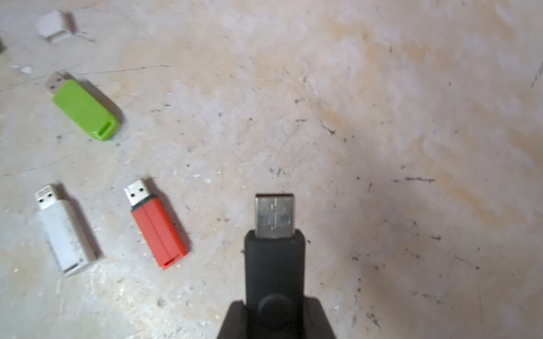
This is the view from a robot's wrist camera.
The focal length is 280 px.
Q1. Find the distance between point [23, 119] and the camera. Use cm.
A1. around 18.7 cm

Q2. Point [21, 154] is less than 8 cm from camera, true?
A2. nope

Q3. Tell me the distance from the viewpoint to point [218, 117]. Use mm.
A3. around 186 mm

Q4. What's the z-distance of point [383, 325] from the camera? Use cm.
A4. around 16.8 cm

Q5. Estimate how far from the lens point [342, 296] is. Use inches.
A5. around 6.7 in

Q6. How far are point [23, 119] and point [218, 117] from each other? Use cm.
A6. around 13.1 cm

